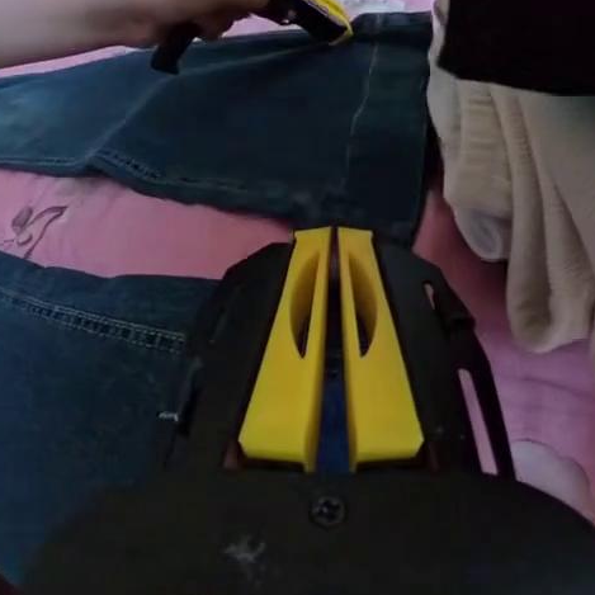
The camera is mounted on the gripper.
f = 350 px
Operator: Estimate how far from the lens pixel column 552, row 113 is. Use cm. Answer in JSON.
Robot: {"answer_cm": 7.7}
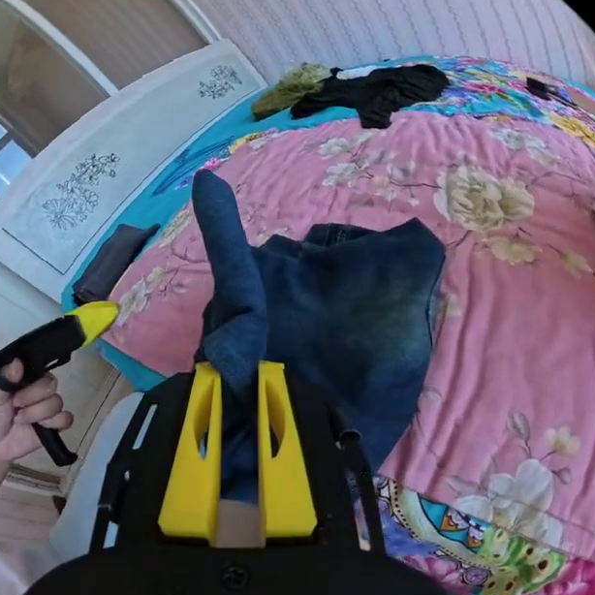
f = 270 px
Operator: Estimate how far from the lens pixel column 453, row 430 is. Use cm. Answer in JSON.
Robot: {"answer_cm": 23.1}
